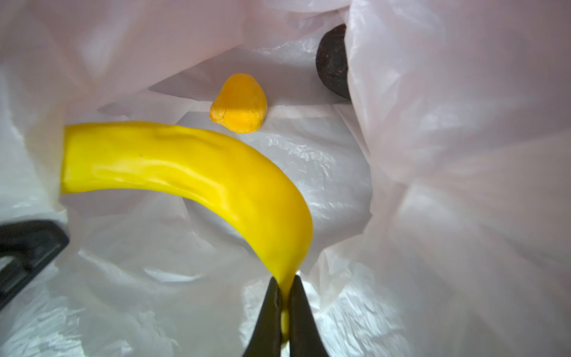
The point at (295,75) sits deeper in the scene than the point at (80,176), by 14.8 cm.
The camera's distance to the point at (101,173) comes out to 8.3 cm.
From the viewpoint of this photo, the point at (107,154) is 8.4 cm away.
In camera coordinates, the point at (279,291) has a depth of 8.1 cm.
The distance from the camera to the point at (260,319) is 6.8 cm.
